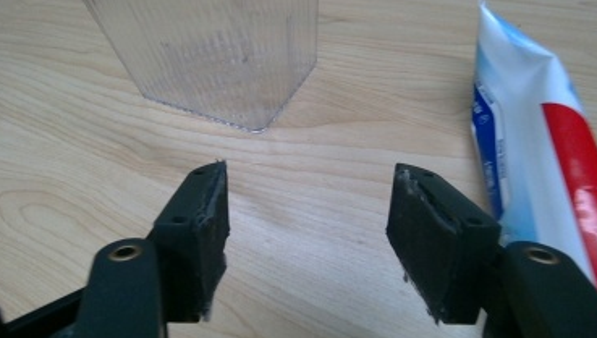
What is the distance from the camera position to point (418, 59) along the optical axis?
9.30 inches

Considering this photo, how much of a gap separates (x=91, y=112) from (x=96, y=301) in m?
0.218

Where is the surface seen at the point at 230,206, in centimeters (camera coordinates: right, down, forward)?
(-3.4, 1.9, 17.6)

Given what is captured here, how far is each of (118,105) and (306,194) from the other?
5.87 inches

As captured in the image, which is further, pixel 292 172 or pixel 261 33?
pixel 292 172

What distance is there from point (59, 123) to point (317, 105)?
6.83 inches

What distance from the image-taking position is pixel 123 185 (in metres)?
0.190

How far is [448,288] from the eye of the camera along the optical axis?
7.6 cm

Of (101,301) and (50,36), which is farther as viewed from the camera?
(50,36)

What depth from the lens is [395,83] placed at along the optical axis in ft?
0.731

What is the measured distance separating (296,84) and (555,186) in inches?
5.66

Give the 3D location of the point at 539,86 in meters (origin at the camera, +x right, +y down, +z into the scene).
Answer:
(0.102, -0.035, 0.155)

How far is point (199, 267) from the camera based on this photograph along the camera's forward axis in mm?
73

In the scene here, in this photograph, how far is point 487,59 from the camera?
175 mm

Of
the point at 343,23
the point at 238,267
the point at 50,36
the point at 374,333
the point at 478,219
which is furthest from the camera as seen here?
the point at 50,36

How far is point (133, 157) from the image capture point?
202 millimetres

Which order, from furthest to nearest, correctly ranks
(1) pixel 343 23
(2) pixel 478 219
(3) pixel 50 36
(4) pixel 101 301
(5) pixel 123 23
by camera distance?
(3) pixel 50 36 > (1) pixel 343 23 > (5) pixel 123 23 > (2) pixel 478 219 > (4) pixel 101 301

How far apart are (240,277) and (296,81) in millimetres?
125

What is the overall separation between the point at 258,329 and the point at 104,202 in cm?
10.9

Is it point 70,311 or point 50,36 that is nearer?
point 70,311

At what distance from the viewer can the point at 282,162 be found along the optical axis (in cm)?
19.1

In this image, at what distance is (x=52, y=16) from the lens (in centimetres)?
32.6

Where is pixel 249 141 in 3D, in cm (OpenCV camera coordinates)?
(-2.8, -1.6, 20.2)
